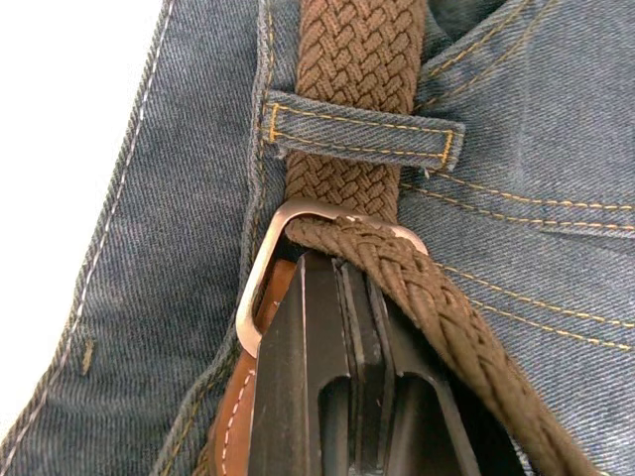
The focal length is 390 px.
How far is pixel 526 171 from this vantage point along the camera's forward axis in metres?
0.11

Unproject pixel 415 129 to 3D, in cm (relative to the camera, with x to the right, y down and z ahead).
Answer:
(2.4, -2.5, 9.6)

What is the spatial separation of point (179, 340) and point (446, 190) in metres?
0.08

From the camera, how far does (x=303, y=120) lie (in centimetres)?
9.5

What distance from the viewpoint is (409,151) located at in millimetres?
97

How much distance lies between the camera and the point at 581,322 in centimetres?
10.9

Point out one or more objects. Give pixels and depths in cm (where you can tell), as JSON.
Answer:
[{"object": "buckle", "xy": [297, 248]}, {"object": "braided belt", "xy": [357, 59], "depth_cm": 9.3}]

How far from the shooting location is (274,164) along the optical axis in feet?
0.34

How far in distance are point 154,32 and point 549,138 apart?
119 mm

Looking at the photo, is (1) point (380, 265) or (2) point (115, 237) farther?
(2) point (115, 237)

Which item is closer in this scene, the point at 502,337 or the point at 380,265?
the point at 380,265

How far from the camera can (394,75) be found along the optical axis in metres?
0.09

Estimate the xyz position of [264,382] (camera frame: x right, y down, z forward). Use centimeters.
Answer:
(-0.8, 2.2, 5.8)

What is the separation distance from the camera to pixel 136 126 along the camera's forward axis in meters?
0.11

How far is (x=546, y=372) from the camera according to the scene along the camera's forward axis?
0.354 feet

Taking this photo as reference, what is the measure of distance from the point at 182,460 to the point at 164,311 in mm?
35
